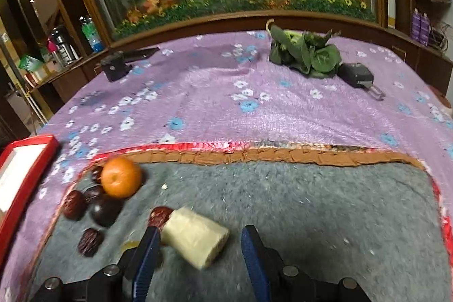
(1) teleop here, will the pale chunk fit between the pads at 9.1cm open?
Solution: Yes
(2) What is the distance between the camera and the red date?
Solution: 14.3cm
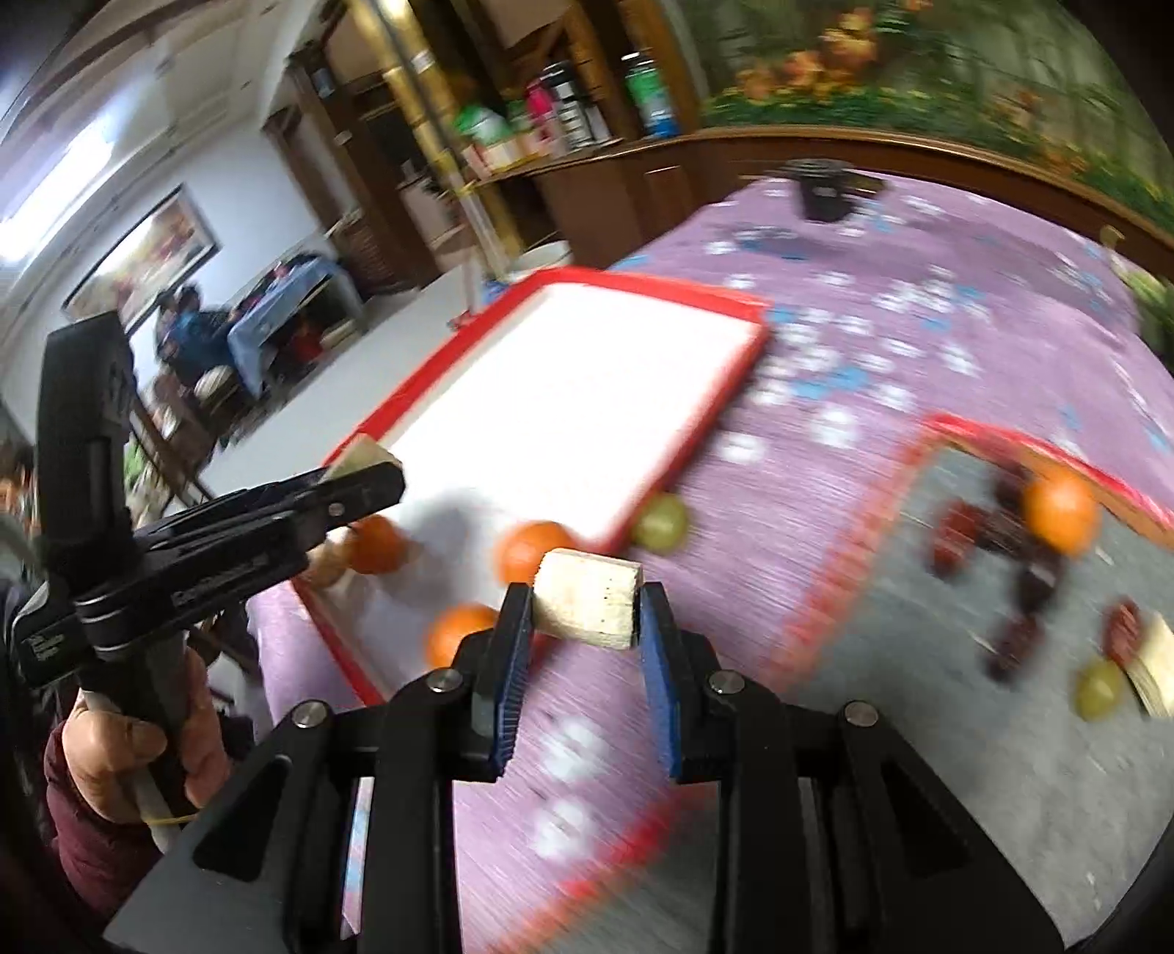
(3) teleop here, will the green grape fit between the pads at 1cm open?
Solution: No
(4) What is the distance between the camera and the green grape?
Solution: 18.1cm
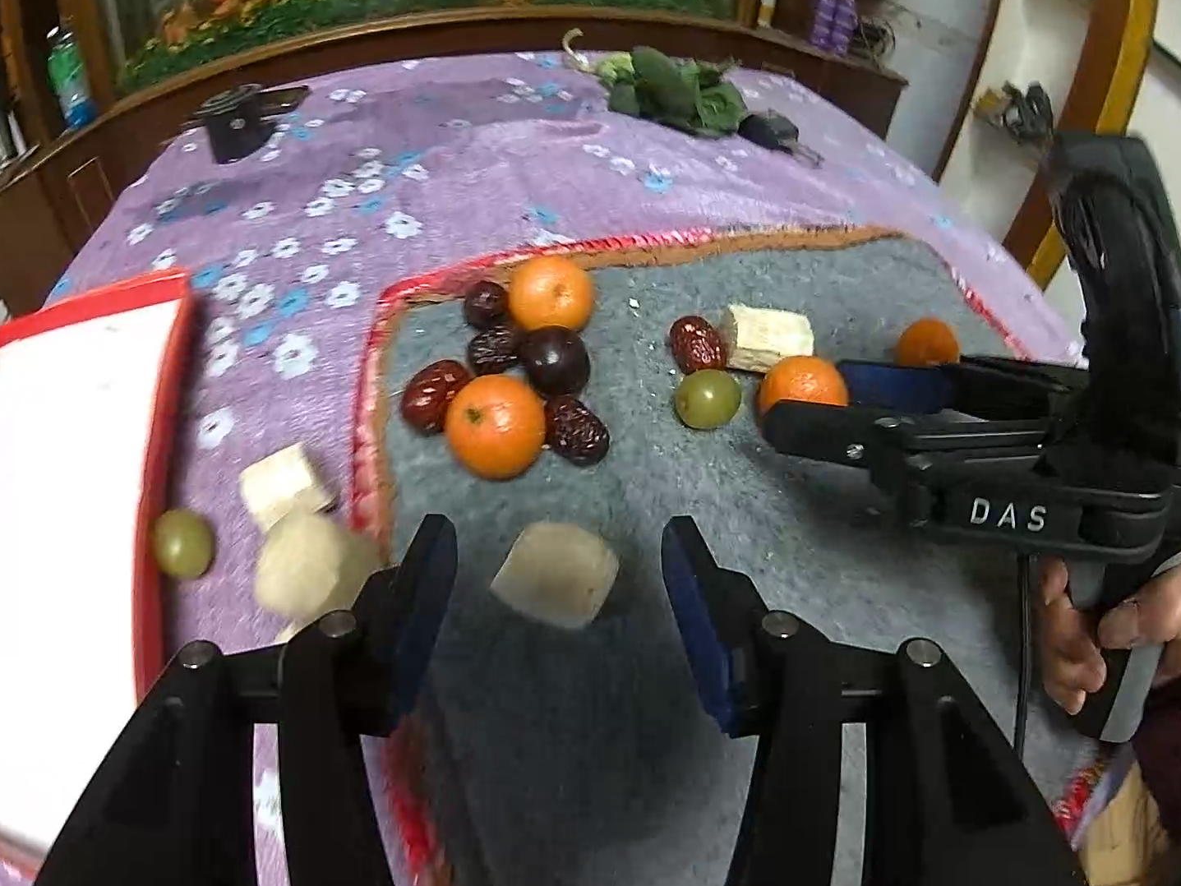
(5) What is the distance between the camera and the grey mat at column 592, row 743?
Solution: 11.9cm
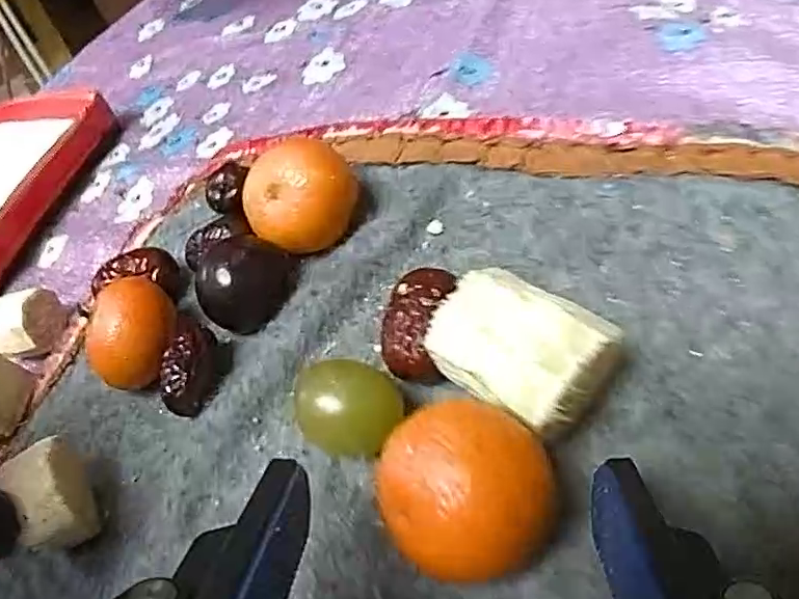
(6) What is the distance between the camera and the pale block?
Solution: 12.9cm
